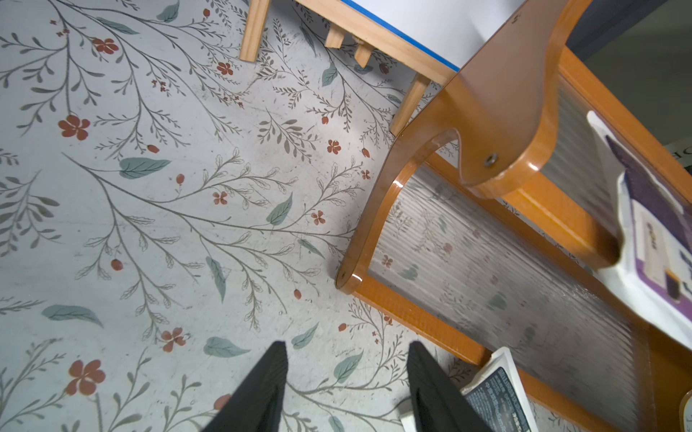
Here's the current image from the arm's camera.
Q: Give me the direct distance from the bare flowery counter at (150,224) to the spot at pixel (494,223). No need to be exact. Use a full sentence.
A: The segment joining the bare flowery counter at (150,224) and the spot at pixel (494,223) has a length of 15 inches.
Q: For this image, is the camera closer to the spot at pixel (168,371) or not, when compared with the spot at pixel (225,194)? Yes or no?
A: Yes
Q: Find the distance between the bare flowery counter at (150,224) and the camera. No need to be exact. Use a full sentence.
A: Measured from the camera, the bare flowery counter at (150,224) is 7 inches away.
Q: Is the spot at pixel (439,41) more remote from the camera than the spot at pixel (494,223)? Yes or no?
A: No
